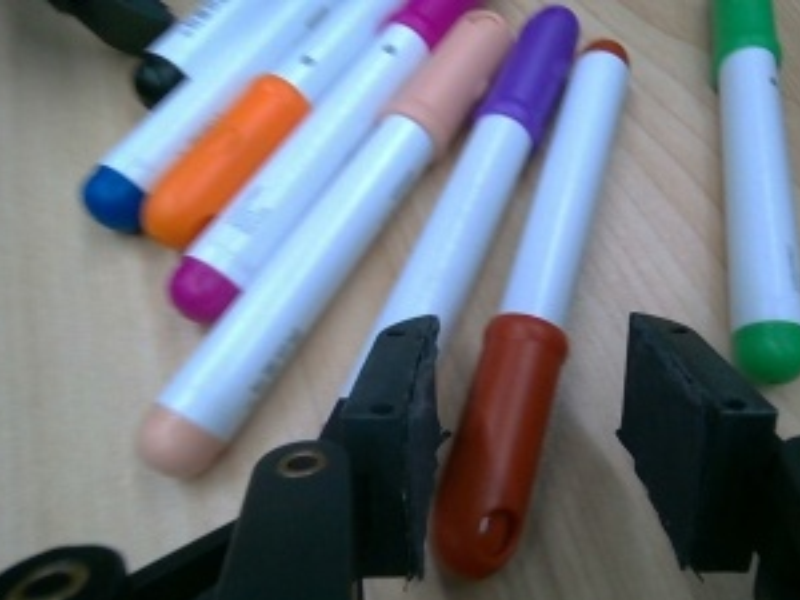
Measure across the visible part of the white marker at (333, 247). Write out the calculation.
Real size ≈ 1.3 cm
Edge pixels: (302, 223), (352, 263)
Apparent size = √((352 − 302)² + (263 − 223)²) = 64 px
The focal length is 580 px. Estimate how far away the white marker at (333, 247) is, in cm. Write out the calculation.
Distance from the camera = focal length × real size ÷ apparent size = 580 × 1.3 ÷ 64 = 11.8 cm
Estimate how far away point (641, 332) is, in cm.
8.7
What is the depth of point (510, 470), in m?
0.099
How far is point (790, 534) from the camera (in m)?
0.062
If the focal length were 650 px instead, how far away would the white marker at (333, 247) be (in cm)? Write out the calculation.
Distance from the camera = focal length × real size ÷ apparent size = 650 × 1.3 ÷ 64 = 13.2 cm
